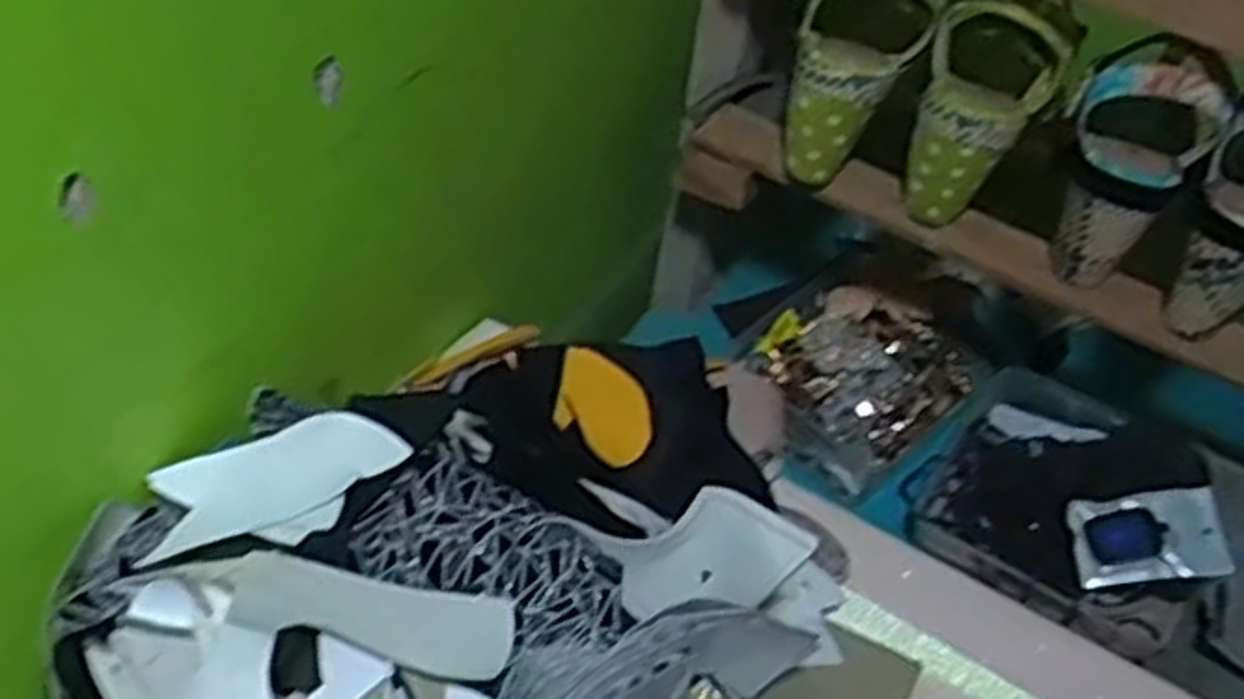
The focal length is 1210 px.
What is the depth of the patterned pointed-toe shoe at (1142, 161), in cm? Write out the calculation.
Edge pixels: (1219, 54), (1052, 271)
Actual span across the line of sight ≈ 16.3 cm
Span in pixels = √((1219 - 1052)² + (271 - 54)²) = 274 px
Distance = focal length × actual span / span in pixels = 1210 × 16.3 / 274 = 72.0 cm
